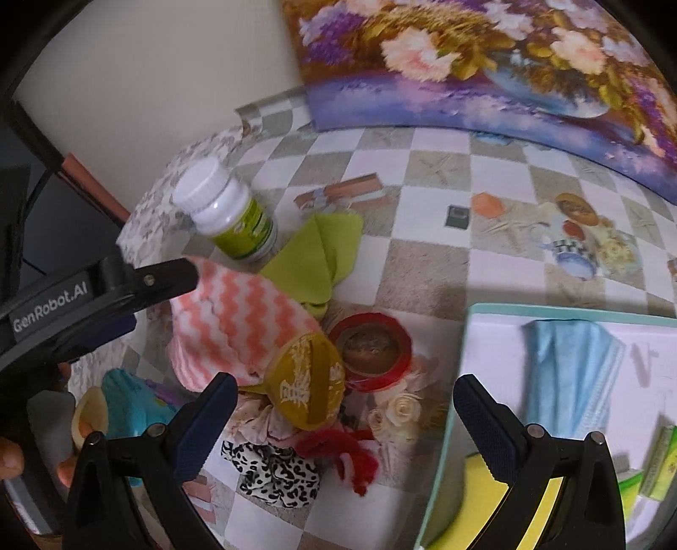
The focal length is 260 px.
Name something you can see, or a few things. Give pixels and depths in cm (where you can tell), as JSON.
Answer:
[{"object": "white-capped pill bottle", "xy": [230, 213], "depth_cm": 18.7}, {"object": "shallow teal-rimmed tray", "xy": [550, 315], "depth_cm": 12.7}, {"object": "amber-yellow disc", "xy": [306, 380], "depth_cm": 12.4}, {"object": "leopard-print scrunchie", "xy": [275, 469], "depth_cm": 13.4}, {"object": "yellow sponge", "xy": [478, 507]}, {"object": "folded light-blue cloth", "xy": [567, 372]}]

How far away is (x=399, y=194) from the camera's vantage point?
0.225m

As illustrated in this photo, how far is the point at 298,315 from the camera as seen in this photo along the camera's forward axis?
15.9 cm

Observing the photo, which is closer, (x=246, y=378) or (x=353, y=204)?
(x=246, y=378)

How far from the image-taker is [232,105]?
396 mm

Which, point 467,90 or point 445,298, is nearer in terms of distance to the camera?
point 445,298

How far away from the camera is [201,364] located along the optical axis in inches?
5.69

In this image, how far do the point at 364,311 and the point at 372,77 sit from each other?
276mm

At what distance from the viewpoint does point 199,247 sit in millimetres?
287

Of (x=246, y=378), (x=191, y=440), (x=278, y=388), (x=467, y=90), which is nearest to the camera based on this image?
(x=191, y=440)

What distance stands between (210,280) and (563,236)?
28.2cm

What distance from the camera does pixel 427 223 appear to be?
0.672 feet

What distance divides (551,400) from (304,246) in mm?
217

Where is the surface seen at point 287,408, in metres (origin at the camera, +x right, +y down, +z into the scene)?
(-0.027, 0.053, 0.114)

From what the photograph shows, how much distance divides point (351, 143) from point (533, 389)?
312 mm

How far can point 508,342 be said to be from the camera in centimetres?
14.7

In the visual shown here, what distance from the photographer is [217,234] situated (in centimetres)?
19.4

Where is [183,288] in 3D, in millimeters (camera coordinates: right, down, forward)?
(-81, -5, 114)
